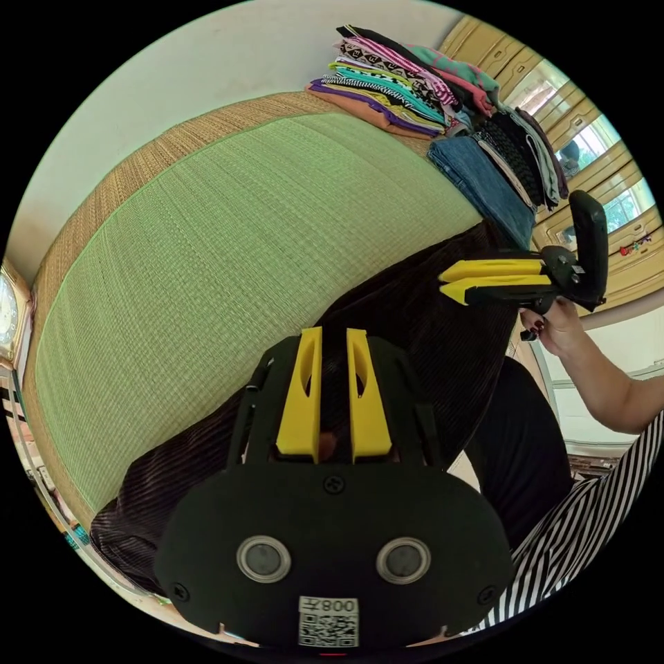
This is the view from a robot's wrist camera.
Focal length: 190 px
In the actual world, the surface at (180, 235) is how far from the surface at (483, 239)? About 70.1 cm
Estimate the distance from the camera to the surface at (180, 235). About 26.9 cm
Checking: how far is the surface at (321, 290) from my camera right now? About 30.8 cm
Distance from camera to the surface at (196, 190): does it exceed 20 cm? Yes
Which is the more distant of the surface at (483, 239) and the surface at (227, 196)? The surface at (483, 239)
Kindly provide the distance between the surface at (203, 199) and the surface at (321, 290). About 33.3 cm
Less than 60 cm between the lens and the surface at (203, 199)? Yes
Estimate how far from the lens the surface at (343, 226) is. About 33.5 cm
